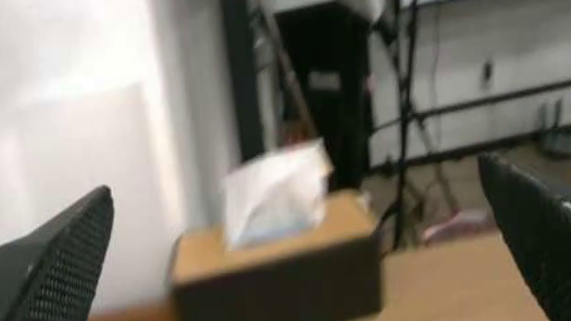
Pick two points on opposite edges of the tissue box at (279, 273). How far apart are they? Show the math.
Real size ≈ 22.6 cm
Opposite edges: (172, 302), (380, 247)
Size in pixels = √((380 − 172)² + (302 − 247)²) = 215 px
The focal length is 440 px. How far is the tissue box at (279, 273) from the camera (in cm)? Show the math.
Depth = focal length × real size ÷ size in pixels = 440 × 22.6 ÷ 215 = 46.3 cm
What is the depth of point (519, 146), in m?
2.665
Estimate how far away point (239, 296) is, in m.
0.469
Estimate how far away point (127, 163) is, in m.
0.507
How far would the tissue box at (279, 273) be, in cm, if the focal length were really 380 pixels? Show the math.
Depth = focal length × real size ÷ size in pixels = 380 × 22.6 ÷ 215 = 39.9 cm
